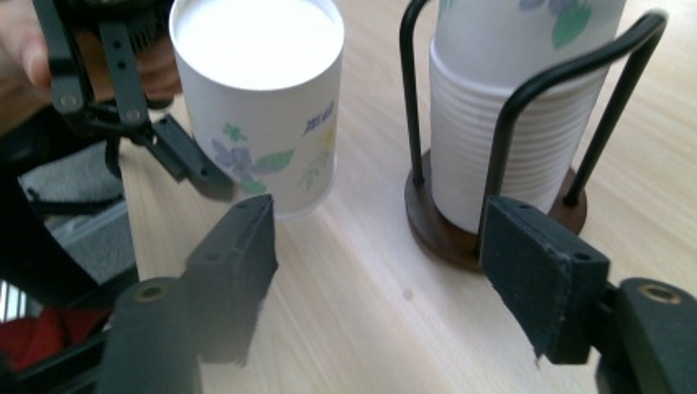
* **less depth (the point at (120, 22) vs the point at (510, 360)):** The point at (120, 22).
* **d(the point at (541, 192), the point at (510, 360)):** 85 mm.
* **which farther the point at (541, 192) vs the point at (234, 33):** The point at (541, 192).
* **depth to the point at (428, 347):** 189 mm.
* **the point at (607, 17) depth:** 117 mm.
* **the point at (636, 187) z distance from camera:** 217 mm.
